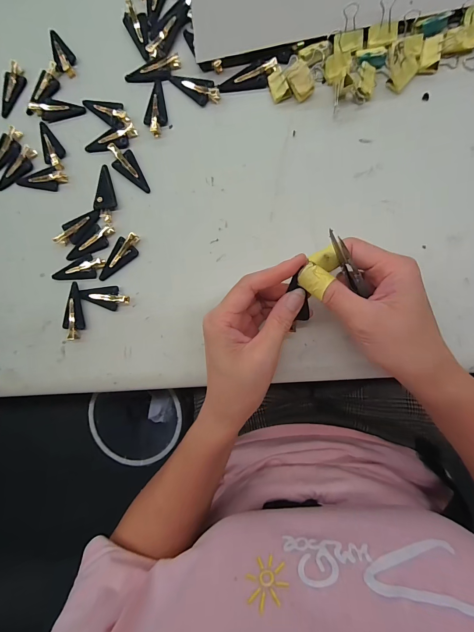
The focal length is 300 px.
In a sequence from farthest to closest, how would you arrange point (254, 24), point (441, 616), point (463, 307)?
point (254, 24) > point (463, 307) > point (441, 616)

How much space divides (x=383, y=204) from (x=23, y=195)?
0.386m

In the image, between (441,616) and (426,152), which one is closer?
(441,616)

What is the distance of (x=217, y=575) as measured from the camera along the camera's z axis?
21.5 cm

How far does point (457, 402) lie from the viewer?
0.215 meters

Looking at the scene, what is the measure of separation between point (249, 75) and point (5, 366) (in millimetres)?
406

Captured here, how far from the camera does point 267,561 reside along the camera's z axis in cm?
21.5

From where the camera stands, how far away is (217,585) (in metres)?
0.208

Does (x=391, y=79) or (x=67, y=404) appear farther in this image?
(x=67, y=404)

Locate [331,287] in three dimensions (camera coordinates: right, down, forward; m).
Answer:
(0.070, -0.021, 0.219)

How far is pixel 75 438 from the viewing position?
168.2 centimetres

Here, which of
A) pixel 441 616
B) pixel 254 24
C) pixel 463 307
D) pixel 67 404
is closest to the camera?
pixel 441 616

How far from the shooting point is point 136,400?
94.9cm

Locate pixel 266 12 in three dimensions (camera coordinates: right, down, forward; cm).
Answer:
(3.0, -30.6, 29.7)

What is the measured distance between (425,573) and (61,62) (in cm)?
57.0

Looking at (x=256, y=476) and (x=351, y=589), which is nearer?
(x=351, y=589)

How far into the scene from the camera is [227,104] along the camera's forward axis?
12.11 inches

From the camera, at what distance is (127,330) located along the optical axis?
1.025 ft

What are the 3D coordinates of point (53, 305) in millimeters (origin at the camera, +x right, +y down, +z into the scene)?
(-202, -11, 325)

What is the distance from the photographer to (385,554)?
0.680ft

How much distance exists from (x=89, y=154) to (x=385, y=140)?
12.16 inches

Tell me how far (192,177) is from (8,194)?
0.217 metres

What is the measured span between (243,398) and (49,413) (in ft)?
5.548
